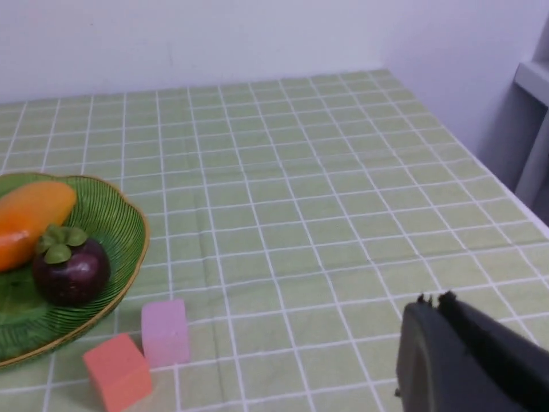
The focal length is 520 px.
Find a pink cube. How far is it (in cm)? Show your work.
Position in the image: (165, 332)
Endpoints: (161, 302), (168, 365)
Span in the image = √((168 − 161)² + (365 − 302)²) = 63 px
Real span ≈ 5.0 cm
Depth = focal length × real span ÷ span in the image = 520 × 5.0 ÷ 63 = 41.3 cm
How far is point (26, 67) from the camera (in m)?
0.777
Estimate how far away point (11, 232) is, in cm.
47.3
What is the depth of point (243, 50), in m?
0.808
